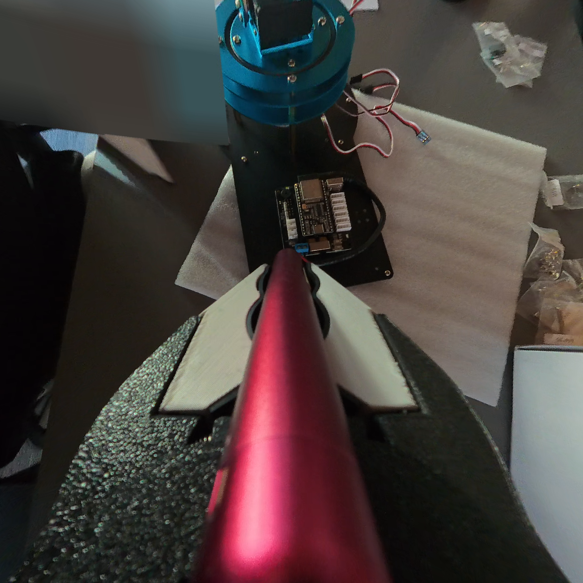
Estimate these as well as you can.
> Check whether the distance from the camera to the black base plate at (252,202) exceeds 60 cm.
Nope.
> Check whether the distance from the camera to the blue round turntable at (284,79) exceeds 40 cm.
Nope.
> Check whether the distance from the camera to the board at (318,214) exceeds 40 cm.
Nope.
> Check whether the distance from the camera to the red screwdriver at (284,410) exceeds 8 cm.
Nope.
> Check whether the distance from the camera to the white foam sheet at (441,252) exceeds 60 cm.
Nope.
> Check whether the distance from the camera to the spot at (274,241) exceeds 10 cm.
Yep.
